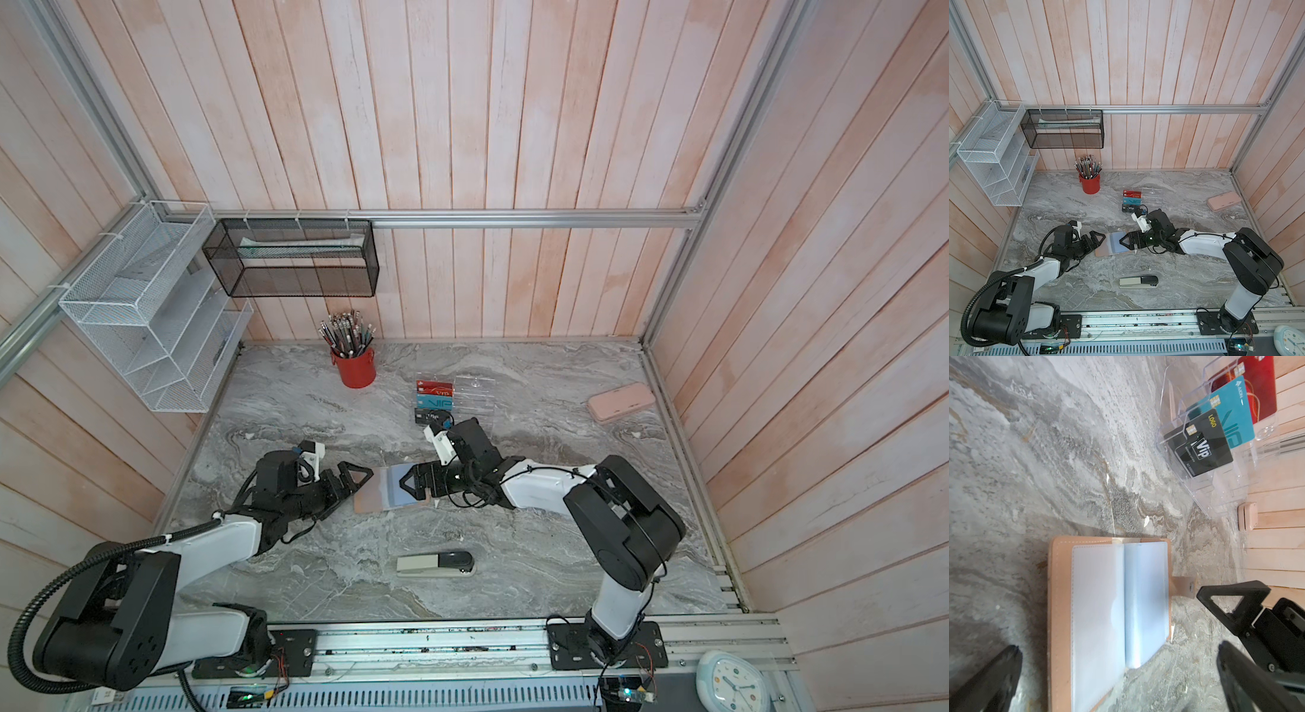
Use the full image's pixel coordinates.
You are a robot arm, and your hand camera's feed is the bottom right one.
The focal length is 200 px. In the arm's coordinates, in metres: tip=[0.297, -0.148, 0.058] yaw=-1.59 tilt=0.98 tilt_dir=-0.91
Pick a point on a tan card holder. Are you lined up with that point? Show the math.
Tan card holder: at (1097, 618)
Where the gripper would land if lowered straight down: (1080, 636)
Offset right in the image ~ 0.015 m
Offset up in the image ~ 0.006 m
Image right, in the arm's axes = (cos(yaw), sin(yaw)) = (cos(-1.59), sin(-1.59)) = (-0.019, -1.000)
Image up, in the arm's axes = (-sin(yaw), cos(yaw)) = (1.000, -0.019)
Move = offset right * image right + offset up * image up = 0.015 * (-0.019, -1.000) + 0.006 * (1.000, -0.019) = (0.006, -0.015) m
Target = tip + move = (0.297, -0.148) + (0.006, -0.015) = (0.303, -0.163) m
Length of the move = sqrt(0.006**2 + (-0.015)**2) = 0.016 m
Lined up (within 0.02 m)? 0.016 < 0.02, so yes
